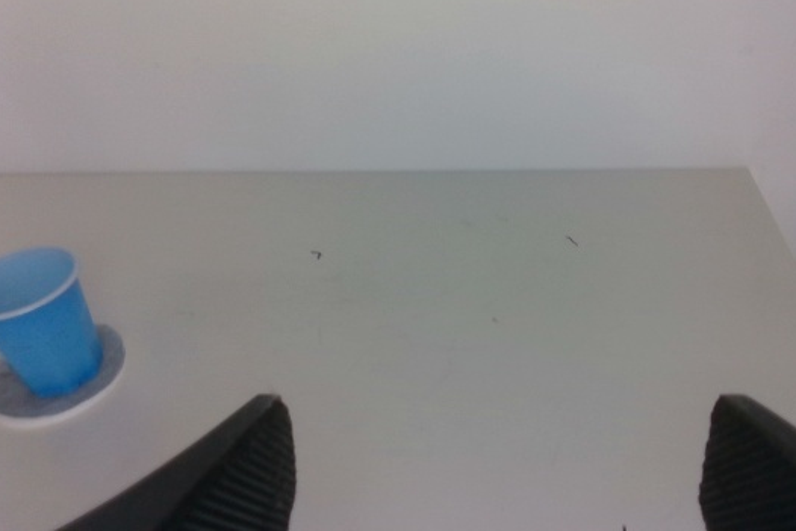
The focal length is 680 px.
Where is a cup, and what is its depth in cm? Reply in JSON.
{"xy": [37, 321], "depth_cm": 39.3}
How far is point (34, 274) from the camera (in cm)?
41.9
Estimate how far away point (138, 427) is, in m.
0.41
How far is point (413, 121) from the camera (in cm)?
63.5
